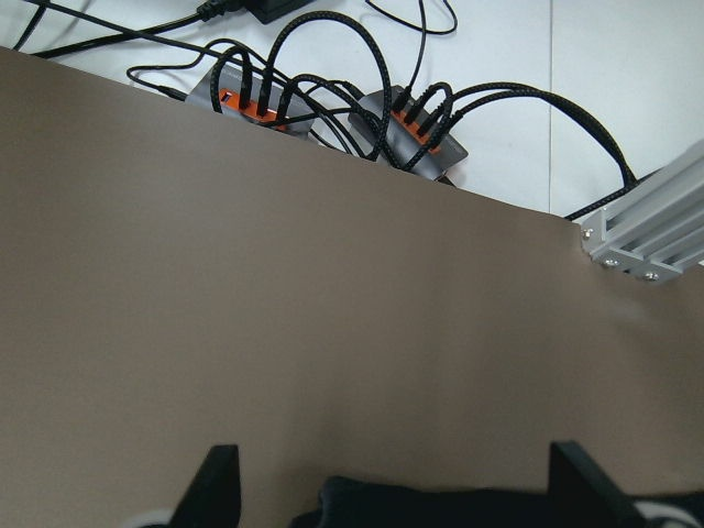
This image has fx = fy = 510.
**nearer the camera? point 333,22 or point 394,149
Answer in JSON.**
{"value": "point 394,149"}

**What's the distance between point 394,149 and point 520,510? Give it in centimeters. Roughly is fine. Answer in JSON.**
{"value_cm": 29}

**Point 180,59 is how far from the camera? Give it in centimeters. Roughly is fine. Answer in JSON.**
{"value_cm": 44}

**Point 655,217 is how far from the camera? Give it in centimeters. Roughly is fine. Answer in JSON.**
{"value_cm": 33}

